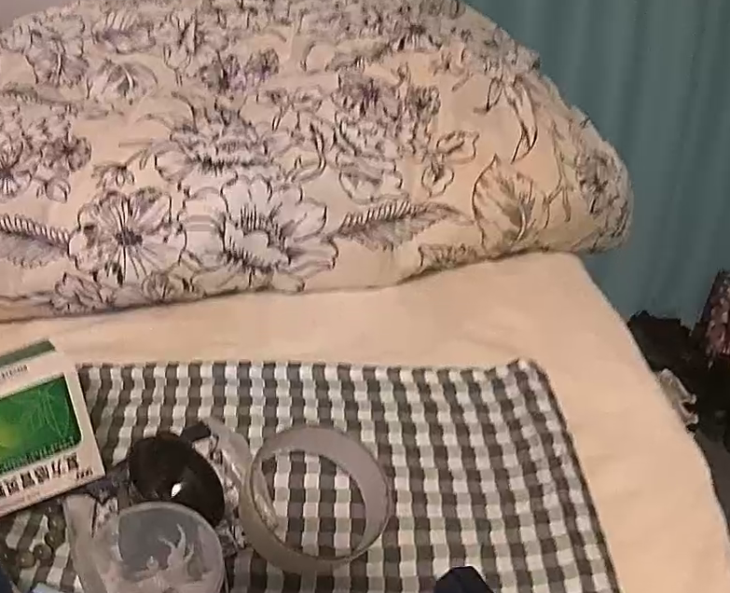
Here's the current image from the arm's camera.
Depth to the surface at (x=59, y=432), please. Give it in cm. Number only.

29.6

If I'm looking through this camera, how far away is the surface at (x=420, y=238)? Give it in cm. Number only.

53.6

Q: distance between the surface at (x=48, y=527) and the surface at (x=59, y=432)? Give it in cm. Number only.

6.7

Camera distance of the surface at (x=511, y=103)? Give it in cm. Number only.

61.6

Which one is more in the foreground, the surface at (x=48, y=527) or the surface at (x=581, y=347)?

surface at (x=48, y=527)

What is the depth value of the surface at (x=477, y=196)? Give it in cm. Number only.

55.5

